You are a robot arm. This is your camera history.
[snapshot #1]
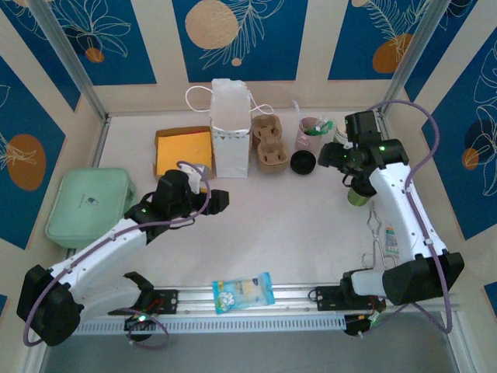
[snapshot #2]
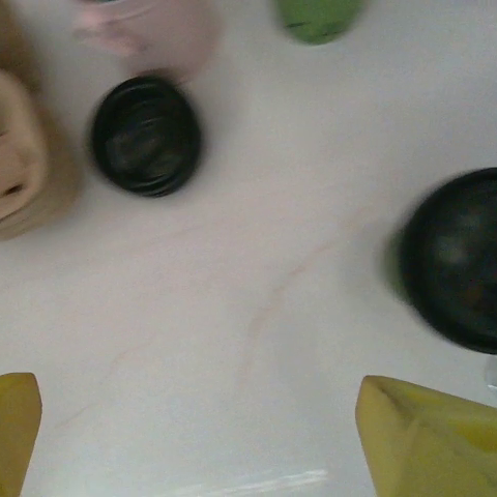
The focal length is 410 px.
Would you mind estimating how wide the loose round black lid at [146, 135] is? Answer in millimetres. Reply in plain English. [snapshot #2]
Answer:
The true width of the loose round black lid at [146, 135] is 84 millimeters.
